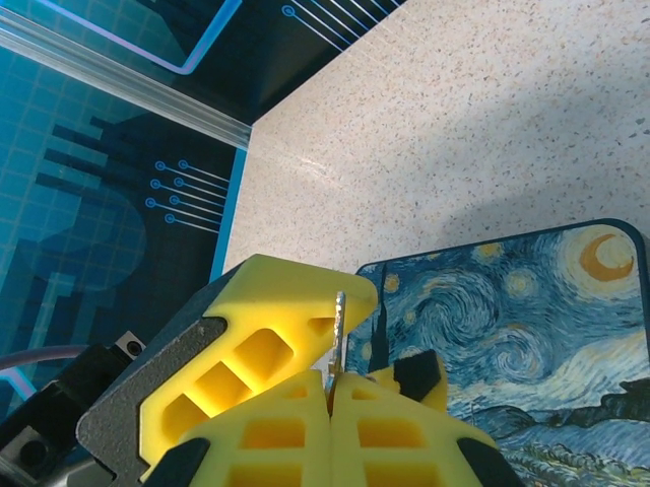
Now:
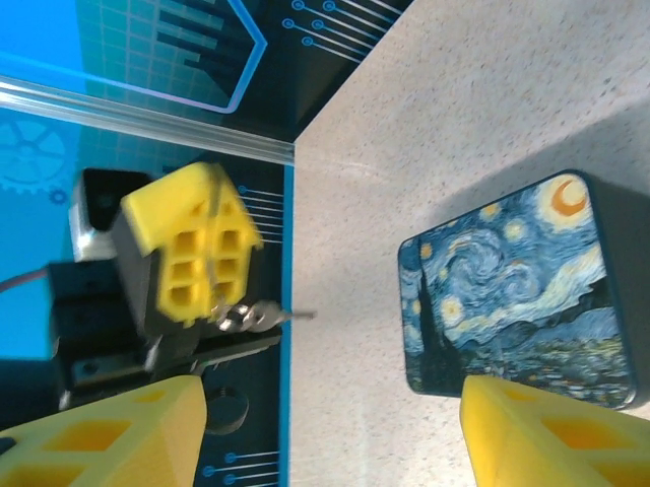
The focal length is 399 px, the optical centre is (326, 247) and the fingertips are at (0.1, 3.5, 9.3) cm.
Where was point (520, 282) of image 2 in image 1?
[517, 354]
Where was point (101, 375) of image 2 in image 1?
out of view
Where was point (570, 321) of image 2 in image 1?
[584, 425]
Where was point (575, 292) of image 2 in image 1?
[598, 388]
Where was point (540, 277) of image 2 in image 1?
[548, 354]
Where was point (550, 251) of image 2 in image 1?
[569, 322]
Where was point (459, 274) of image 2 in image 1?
[431, 323]
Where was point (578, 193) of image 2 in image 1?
[621, 254]
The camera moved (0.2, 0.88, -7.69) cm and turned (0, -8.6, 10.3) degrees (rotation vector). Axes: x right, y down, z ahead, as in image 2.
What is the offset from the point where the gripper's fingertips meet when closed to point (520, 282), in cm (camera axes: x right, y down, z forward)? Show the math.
In image 1: (517, 354)
Lens distortion: small
Corrected for the turn = (517, 354) rotated by (0, 8.6, -10.3) degrees = (615, 319)
Shift in x = 615 − 520 = 95 px
Pixels from centre = 615 − 326 = 289 px
Depth = (focal length × move right − pixels from centre × move ahead) ÷ shift = (399 × 0.2 − 289 × (-7.69)) ÷ 95 = (79.8 − (-2222.41)) ÷ 95 = 2302.21 ÷ 95 = 24.2 cm
Right of the camera = (x − centre x) × depth ÷ focal length = (520 − 326) × 24.2 ÷ 399 = 11.8 cm
Down from the camera = (y − centre y) × depth ÷ focal length = (282 − 247) × 24.2 ÷ 399 = 2.1 cm
Offset = (right, down, depth) − fingertips = (11.8, 2.1, 24.2) − (0.1, 3.5, 9.3) = (11.7, -1.4, 14.9) cm
Between the fingers? no
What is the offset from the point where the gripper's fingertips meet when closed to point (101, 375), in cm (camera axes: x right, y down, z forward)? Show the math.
In image 1: out of view, so can't triangulate
Depth by eye ≈ 16.7 cm
Right of the camera ≈ -9.6 cm
Down from the camera ≈ 5.4 cm
Offset = (right, down, depth) − fingertips = (-9.6, 5.4, 16.7) − (0.1, 3.5, 9.3) = (-9.7, 1.9, 7.4) cm
Between the fingers? no
